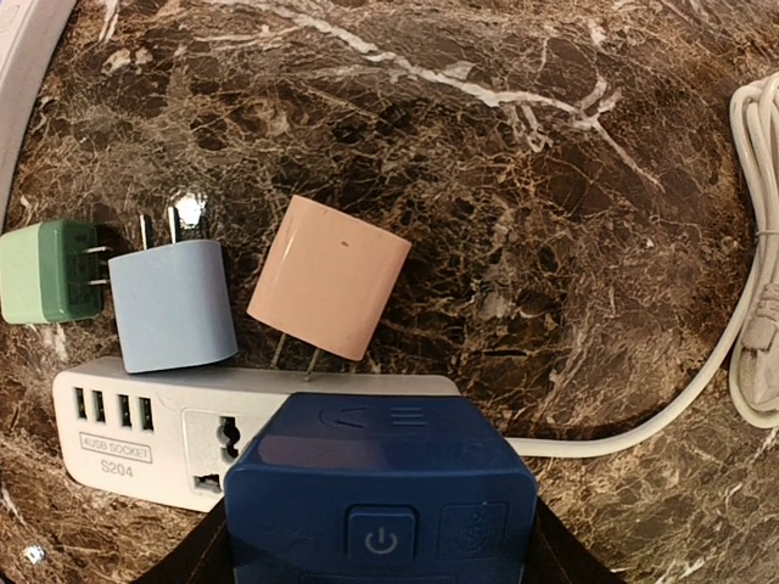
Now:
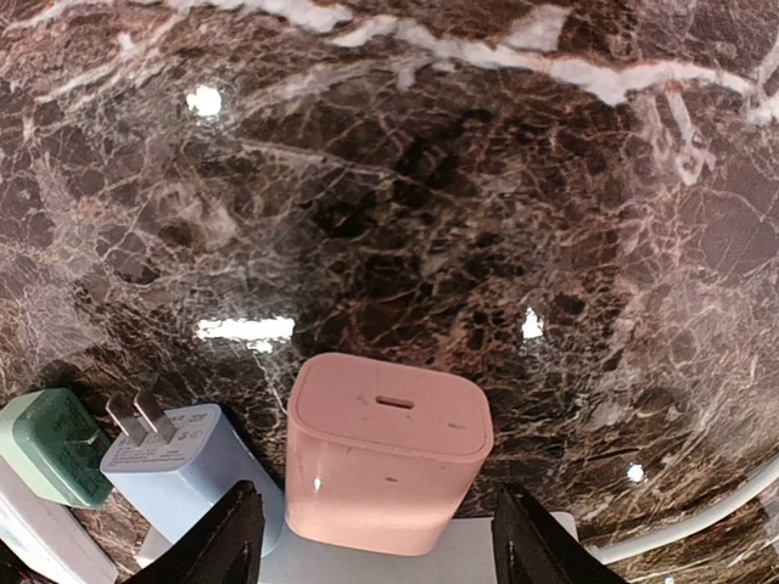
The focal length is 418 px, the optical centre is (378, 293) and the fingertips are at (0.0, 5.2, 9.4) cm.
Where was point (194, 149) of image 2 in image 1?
[281, 85]
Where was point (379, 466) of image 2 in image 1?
[339, 230]
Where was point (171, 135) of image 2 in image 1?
[271, 76]
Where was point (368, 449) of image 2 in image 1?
[337, 214]
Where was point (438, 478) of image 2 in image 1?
[375, 247]
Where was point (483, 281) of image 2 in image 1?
[414, 181]
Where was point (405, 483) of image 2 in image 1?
[353, 249]
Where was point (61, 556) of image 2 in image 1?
out of view
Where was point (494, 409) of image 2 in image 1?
[413, 277]
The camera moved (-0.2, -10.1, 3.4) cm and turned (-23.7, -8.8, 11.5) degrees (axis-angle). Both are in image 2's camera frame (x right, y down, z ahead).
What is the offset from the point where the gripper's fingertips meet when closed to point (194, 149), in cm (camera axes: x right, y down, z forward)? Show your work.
In image 1: (281, 85)
Lens distortion: too large to triangulate
Estimated depth ≈ 7.8 cm
Right of the camera ≈ -3.8 cm
Down from the camera ≈ -3.0 cm
Offset = (right, down, depth) − fingertips = (-3.8, -3.0, 7.8) − (0.0, 5.2, 9.4) = (-3.8, -8.2, -1.6) cm
Between the fingers? no
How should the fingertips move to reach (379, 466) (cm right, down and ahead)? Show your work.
In image 1: (339, 230)
Lens distortion: small
With the camera's turn undone = (339, 230) rotated by (23.7, 8.8, -11.5) degrees = (370, 35)
Disparity in y = 35 − 466 = -431 px
Pixels from centre = 35 − 293 = -258 px
Depth = (focal length × move down − pixels from centre × move ahead) / disparity = (418 × (-10.1) − (-258) × 3.4) / (-431) = (-4221.8 − (-877.2)) / (-431) = -3344.6 / (-431) = 7.8 cm
Right of the camera ≈ 0.0 cm
Down from the camera ≈ 3.4 cm
Offset = (right, down, depth) − fingertips = (0.0, 3.4, 7.8) − (0.0, 5.2, 9.4) = (0.0, -1.8, -1.6) cm
Between the fingers? no
